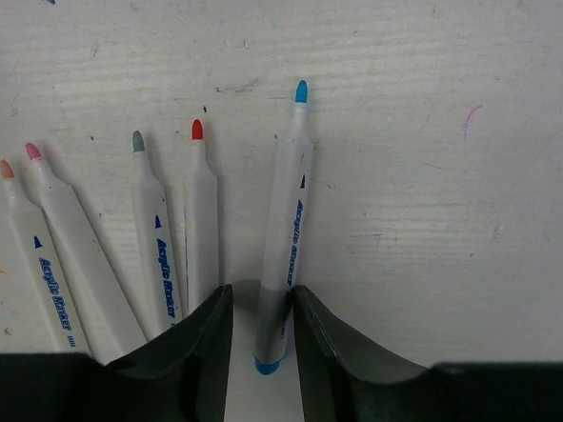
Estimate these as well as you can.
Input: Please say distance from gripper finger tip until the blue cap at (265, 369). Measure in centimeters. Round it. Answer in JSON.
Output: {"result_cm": 4}
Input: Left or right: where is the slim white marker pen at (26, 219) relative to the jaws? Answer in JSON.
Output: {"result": "left"}
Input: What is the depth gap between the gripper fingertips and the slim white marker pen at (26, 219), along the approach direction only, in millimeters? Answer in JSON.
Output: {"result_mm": 17}
